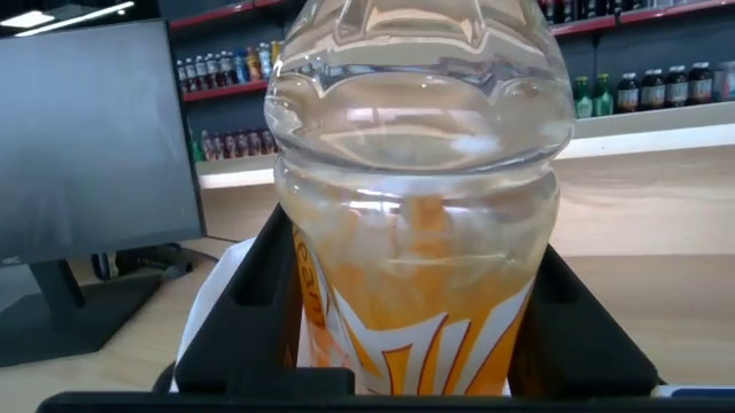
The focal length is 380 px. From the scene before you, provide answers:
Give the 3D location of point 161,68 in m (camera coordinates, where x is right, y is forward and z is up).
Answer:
(-0.260, 0.474, 0.175)

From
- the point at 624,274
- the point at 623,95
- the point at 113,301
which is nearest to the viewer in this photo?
the point at 624,274

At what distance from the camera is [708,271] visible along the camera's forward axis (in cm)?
42.6

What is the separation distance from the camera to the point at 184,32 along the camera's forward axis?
1.73 meters

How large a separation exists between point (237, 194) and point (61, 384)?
309mm

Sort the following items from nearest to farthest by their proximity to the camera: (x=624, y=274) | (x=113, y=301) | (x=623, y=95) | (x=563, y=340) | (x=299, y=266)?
(x=563, y=340)
(x=299, y=266)
(x=624, y=274)
(x=113, y=301)
(x=623, y=95)

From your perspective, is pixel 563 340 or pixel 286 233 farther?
pixel 286 233

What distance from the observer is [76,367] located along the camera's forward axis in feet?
1.46

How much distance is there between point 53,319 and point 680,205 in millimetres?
857

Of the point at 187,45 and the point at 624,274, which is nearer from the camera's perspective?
the point at 624,274

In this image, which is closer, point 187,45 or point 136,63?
point 136,63

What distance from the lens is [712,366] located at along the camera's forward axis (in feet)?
1.01

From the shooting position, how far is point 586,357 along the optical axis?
6.8 cm

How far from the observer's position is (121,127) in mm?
483

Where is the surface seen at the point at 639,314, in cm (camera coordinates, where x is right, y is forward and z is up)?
(27.5, 37.8, -11.0)

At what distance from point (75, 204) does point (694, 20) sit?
81.92 inches

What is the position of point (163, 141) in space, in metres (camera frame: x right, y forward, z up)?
(-0.262, 0.483, 0.083)

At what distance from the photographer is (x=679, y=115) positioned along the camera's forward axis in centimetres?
40.6

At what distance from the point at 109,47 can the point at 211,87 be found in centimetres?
133.4

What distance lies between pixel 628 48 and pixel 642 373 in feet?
6.39

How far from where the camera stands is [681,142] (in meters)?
0.35

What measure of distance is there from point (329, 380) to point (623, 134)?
413mm

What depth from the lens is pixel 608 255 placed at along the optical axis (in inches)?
19.32
